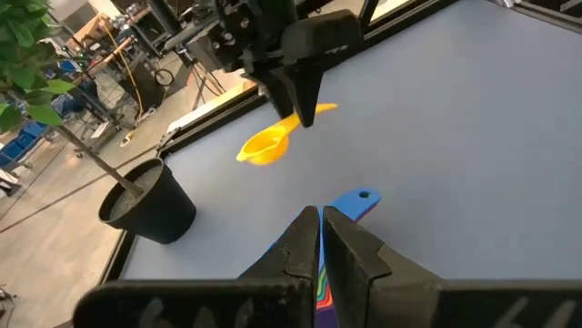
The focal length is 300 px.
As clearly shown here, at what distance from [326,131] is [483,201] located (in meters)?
0.251

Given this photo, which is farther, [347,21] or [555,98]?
[555,98]

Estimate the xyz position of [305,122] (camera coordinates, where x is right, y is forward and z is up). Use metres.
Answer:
(0.012, 0.312, 0.047)

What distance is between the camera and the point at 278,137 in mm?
311

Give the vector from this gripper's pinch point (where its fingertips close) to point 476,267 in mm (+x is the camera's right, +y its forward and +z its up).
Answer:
(141, 132, -64)

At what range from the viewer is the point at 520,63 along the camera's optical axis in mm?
371

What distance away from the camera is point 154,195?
1.359 ft

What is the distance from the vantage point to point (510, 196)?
0.267m

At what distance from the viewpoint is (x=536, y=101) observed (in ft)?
1.053

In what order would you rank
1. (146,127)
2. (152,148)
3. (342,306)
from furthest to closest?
(146,127) → (152,148) → (342,306)

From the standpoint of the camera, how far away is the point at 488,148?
31.1 cm

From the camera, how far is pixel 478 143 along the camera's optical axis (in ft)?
1.054

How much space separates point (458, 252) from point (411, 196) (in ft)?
0.254

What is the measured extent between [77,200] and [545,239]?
438.2 cm

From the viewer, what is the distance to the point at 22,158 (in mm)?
5210

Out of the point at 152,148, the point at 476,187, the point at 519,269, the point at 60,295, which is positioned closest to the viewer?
the point at 519,269

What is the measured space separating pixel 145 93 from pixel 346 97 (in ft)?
15.956

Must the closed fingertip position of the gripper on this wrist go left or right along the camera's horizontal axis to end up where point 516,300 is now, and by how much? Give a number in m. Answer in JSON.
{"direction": "right", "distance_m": 0.017}

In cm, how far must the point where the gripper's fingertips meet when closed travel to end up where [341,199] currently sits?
17.2

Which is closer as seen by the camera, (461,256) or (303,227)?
(303,227)

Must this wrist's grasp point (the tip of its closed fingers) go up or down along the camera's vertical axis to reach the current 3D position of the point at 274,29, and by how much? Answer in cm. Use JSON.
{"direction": "up", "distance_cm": 14.8}

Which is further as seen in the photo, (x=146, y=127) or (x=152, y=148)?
(x=146, y=127)

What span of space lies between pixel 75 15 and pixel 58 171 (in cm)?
249.6

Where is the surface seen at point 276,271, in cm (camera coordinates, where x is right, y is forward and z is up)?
(-0.3, 6.1, -2.1)

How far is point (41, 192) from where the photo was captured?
4541 mm

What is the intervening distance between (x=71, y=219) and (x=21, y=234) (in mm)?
1081

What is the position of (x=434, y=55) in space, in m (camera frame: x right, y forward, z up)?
(0.227, 0.471, 0.180)
